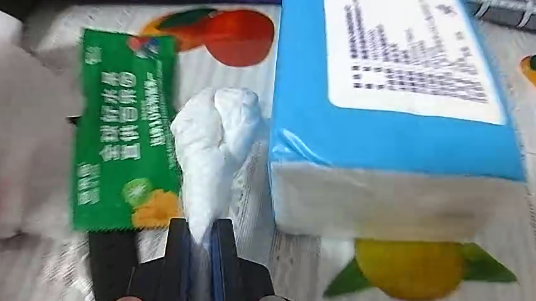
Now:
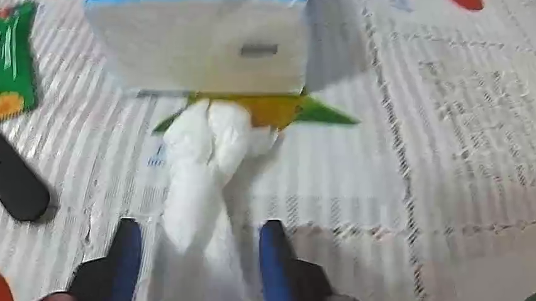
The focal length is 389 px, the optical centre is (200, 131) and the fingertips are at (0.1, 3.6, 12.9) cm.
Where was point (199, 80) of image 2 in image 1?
[376, 230]
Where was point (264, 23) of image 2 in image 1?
[477, 195]
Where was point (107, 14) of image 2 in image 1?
[307, 172]
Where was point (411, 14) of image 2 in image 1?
out of view
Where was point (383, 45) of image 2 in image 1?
[533, 172]
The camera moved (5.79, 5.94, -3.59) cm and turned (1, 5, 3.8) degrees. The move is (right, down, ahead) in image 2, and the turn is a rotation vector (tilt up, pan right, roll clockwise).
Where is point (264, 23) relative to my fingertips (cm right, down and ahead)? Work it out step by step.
Match in image 1: (477, 195)
Lens distortion: too large to triangulate
Depth ≈ 14.4 cm
Right of the camera ≈ 2.4 cm
Down from the camera ≈ -4.2 cm
From the fingertips = (right, down, depth) - fingertips = (2.4, -4.2, 14.4) - (0.1, 3.6, 12.9) = (2.3, -7.8, 1.5) cm
Is that point where the fingertips would close? no
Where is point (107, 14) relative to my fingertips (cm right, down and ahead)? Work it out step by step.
Match in image 1: (307, 172)
Lens distortion: small
Corrected for the turn = (307, 172) rotated by (-1, -5, -3.8) degrees = (274, 172)
Parallax in x = 274 - 107 = 167 px
Pixels from centre = 274 - 200 = 74 px
Depth = (focal length × move right - pixels from centre × move ahead) / parallax = (389 × 5.79 - 74 × (-3.59)) / 167 = (2252.31 - (-265.66)) / 167 = 2517.97 / 167 = 15.1 cm
Right of the camera ≈ -3.8 cm
Down from the camera ≈ -4.8 cm
From the fingertips = (right, down, depth) - fingertips = (-3.8, -4.8, 15.1) - (0.1, 3.6, 12.9) = (-3.9, -8.4, 2.2) cm
Is that point where the fingertips would close? no
